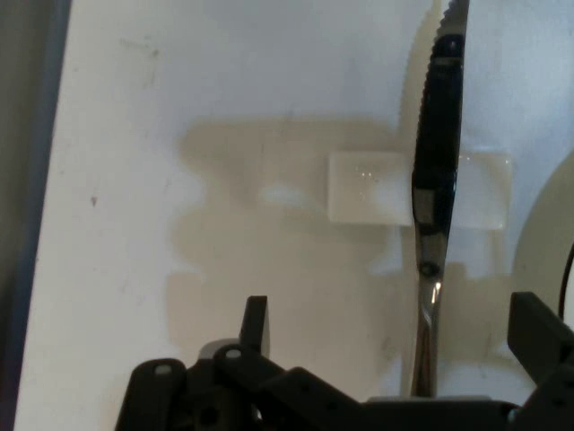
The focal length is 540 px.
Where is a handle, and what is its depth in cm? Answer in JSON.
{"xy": [429, 333], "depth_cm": 24.1}
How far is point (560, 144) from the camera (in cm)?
22.4
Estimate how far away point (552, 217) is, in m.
0.23
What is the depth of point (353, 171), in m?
0.23
